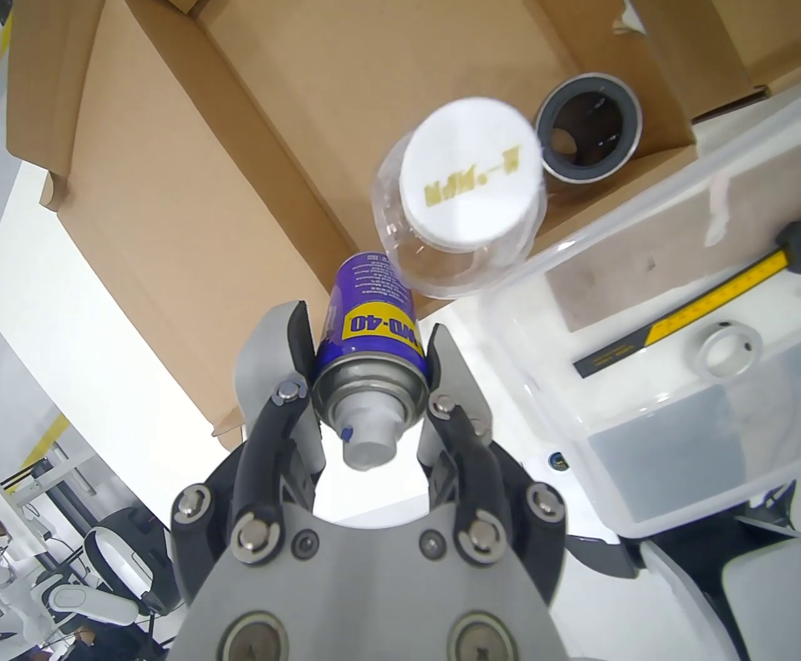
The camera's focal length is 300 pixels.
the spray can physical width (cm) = 4
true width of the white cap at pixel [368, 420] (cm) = 2
